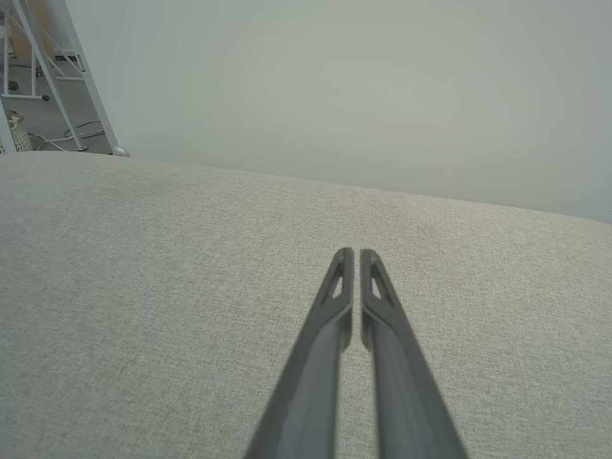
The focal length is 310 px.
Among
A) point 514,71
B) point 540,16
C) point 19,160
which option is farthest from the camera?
point 19,160

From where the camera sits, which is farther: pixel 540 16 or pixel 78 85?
pixel 78 85

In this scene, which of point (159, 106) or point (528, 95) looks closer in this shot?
point (528, 95)

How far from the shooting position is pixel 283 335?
24.8 cm

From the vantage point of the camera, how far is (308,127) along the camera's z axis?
25.09 inches

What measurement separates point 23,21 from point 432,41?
1.428 m

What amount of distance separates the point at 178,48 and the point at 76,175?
12.80 inches

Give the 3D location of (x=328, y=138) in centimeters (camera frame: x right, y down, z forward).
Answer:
(4.7, -18.6, 63.9)

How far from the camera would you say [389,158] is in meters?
0.622

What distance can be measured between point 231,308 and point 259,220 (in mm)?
124

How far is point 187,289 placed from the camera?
0.940 feet

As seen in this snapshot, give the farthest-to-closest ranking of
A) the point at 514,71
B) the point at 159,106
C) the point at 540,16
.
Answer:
the point at 159,106 → the point at 514,71 → the point at 540,16

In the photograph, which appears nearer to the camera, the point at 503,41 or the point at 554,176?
the point at 503,41

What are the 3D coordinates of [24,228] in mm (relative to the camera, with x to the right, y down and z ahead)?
(-303, -1, 364)

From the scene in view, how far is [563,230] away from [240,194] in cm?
42.5

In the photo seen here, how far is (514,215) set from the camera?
0.391 metres

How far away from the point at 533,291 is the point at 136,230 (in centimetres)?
41.1

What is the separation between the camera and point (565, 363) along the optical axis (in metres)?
0.219

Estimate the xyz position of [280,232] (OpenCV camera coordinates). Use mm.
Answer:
(-26, 3, 348)

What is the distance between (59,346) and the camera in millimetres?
251

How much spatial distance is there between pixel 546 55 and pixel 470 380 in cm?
51.2

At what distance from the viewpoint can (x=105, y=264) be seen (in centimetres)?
31.5

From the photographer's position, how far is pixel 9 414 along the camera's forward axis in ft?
0.710
